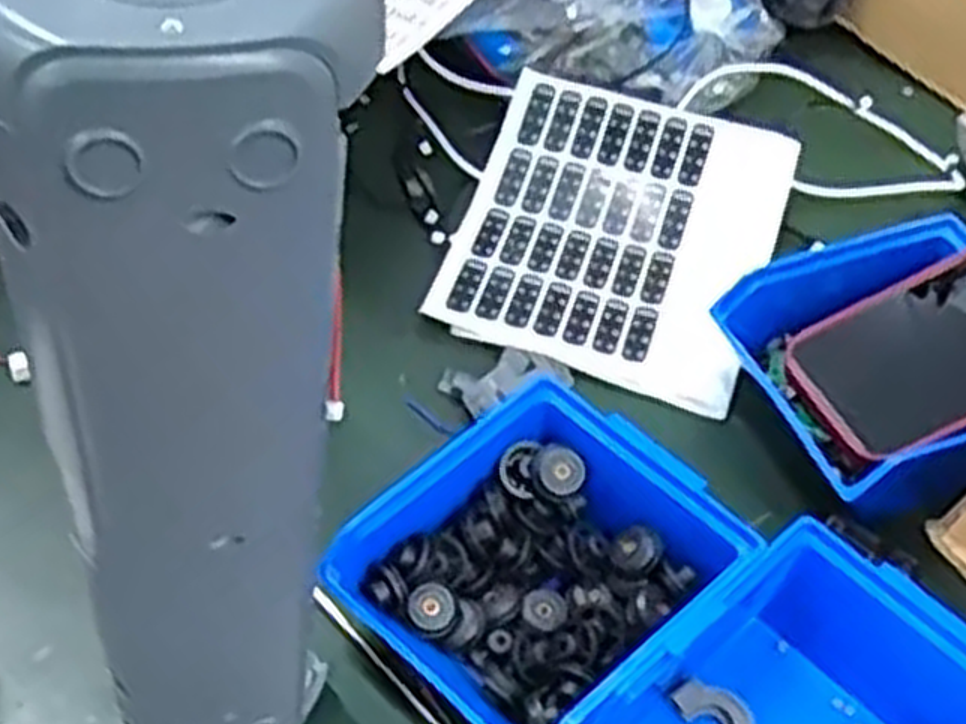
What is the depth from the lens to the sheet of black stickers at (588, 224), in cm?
62.2
